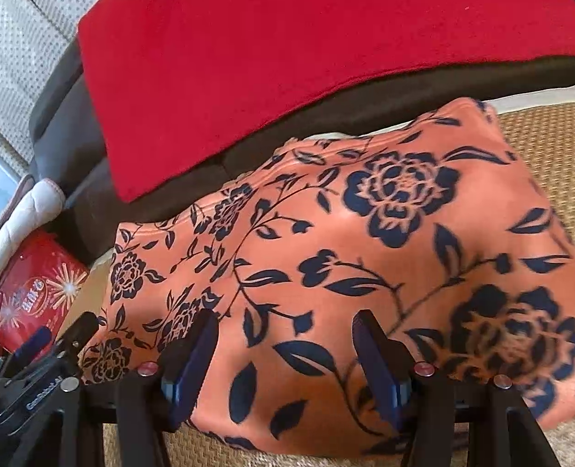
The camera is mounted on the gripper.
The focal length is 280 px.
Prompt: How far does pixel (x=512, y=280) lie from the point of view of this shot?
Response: 9.6 centimetres

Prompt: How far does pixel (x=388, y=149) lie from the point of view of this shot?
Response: 19.5 centimetres

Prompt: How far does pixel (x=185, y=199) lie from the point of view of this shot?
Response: 45.2 centimetres

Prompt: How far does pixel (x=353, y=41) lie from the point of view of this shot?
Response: 26.8 centimetres

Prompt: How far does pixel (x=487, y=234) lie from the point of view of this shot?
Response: 11.6 centimetres

